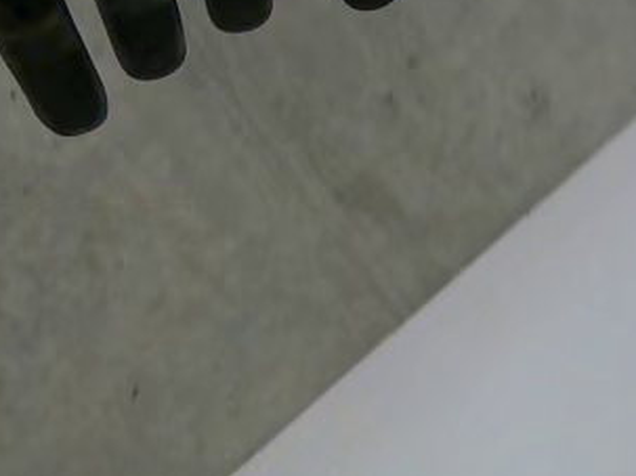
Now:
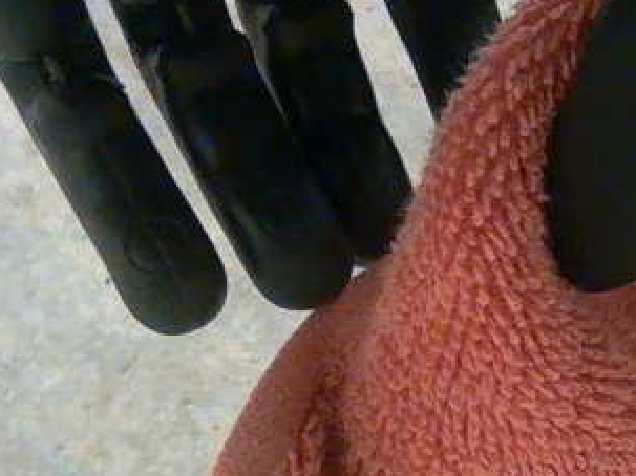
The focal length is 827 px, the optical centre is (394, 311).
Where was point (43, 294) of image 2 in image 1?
out of view
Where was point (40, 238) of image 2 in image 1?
out of view
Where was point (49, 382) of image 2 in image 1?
out of view
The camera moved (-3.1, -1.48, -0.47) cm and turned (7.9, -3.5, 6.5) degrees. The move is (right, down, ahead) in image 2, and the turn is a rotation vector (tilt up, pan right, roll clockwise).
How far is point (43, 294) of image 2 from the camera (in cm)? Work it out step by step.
In image 1: out of view, so can't triangulate
Depth by eye ~ 60.5 cm
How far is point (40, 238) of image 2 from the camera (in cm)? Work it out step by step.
In image 1: out of view, so can't triangulate
Depth by eye ~ 60.8 cm
